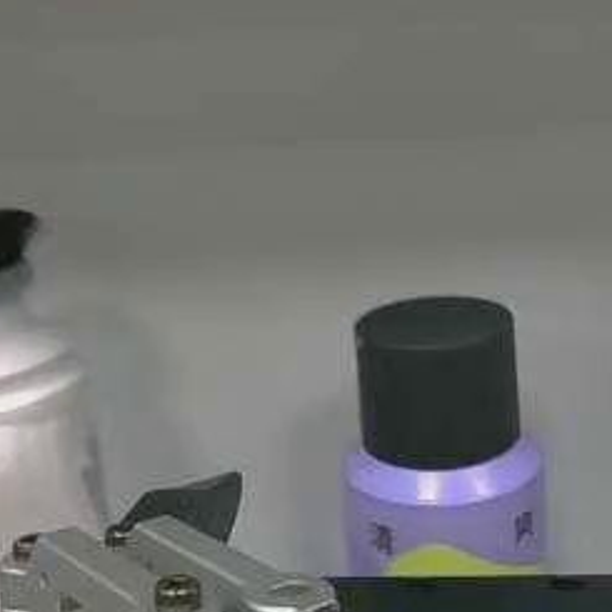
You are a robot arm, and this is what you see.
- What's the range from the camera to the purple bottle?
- Around 20.4 centimetres
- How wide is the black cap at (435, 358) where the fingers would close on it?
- Around 3.3 centimetres
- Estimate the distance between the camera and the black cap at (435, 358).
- Around 20.3 centimetres
